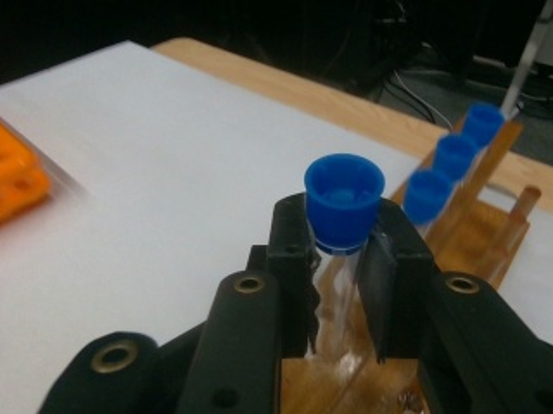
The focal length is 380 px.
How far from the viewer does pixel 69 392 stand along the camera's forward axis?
0.163 feet

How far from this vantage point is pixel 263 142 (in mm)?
378

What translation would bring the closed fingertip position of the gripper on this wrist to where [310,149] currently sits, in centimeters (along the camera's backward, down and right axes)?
(-25.5, -6.3, 1.9)

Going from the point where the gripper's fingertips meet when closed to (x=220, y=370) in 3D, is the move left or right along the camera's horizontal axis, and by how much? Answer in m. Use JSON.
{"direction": "left", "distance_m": 0.022}

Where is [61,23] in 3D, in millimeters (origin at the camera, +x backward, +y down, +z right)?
(-1035, -496, -577)

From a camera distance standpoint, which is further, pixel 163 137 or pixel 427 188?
pixel 163 137

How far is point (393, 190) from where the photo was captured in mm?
319

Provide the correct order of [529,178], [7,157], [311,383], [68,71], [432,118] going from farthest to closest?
1. [432,118]
2. [68,71]
3. [529,178]
4. [7,157]
5. [311,383]

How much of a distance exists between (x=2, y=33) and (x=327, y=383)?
115.3 cm

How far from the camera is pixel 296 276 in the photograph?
0.066 m

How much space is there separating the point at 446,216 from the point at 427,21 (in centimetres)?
199.9

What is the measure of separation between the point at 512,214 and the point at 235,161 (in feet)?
0.777

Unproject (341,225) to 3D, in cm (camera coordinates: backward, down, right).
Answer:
(-6.9, 0.3, 1.2)

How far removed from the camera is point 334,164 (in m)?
0.073

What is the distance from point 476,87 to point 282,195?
5.821ft

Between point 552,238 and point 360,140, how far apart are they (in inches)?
7.28

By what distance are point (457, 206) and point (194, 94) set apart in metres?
0.359

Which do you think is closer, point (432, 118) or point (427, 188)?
point (427, 188)

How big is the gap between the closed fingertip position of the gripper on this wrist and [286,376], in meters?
0.056

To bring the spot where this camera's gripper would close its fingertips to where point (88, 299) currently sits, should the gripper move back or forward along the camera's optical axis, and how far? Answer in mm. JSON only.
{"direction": "forward", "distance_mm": 145}

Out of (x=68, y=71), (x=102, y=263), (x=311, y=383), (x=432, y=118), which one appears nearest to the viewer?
(x=311, y=383)

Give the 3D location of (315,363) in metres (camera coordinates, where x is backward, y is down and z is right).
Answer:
(-0.126, 0.053, 0.013)

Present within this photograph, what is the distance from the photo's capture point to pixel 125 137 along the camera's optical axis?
0.398 m

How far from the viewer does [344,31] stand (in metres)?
1.466

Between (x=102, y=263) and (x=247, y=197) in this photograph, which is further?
(x=247, y=197)

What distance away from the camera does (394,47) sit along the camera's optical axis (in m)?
1.752

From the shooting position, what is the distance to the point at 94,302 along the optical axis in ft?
0.837
